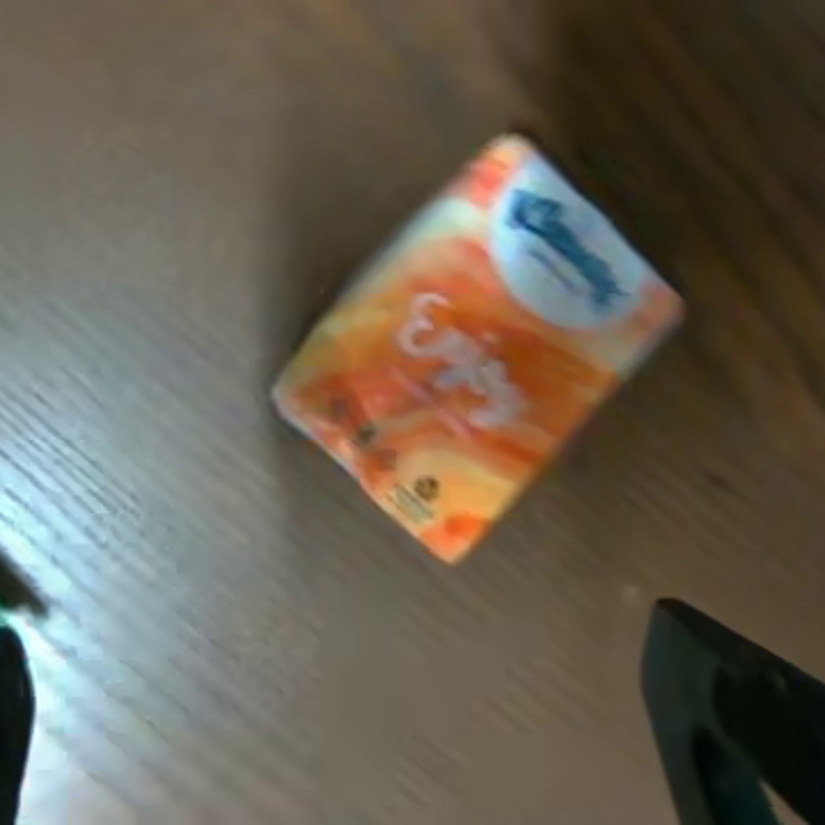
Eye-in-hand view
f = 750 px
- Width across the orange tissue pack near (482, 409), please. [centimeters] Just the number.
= 7.2
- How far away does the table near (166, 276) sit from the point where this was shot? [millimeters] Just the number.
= 167
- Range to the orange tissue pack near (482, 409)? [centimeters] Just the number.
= 15.0
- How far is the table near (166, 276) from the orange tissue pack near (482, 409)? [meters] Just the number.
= 0.076
